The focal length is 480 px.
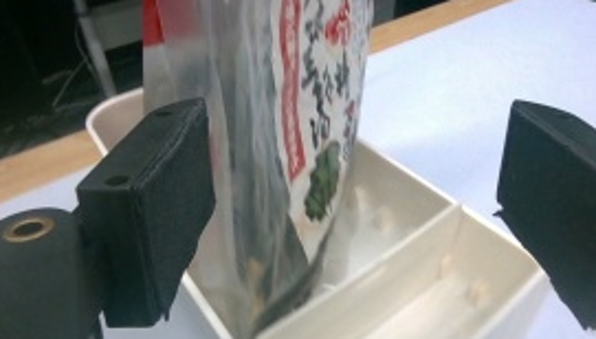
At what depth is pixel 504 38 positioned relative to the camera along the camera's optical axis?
543mm

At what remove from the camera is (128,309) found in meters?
0.079

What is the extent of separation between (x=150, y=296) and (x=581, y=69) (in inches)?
20.47

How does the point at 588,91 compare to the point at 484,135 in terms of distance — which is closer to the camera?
the point at 484,135

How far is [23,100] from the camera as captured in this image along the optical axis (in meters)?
1.643

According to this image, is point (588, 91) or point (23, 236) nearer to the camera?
point (23, 236)

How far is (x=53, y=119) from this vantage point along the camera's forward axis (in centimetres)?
180.0

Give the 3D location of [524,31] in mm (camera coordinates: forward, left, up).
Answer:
(554, -274, 166)

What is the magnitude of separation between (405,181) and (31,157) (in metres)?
0.353

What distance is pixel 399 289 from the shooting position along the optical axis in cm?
24.4

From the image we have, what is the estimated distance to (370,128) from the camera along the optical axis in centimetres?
41.4

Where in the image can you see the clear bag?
[287,78]

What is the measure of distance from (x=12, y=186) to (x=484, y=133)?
1.322 feet

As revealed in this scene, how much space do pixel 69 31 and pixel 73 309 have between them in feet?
6.429

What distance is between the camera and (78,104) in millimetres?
1864

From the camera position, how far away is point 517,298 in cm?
16.4

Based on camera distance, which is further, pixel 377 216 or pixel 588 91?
pixel 588 91

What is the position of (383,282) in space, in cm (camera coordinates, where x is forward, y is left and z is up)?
(23.1, -4.2, -5.5)
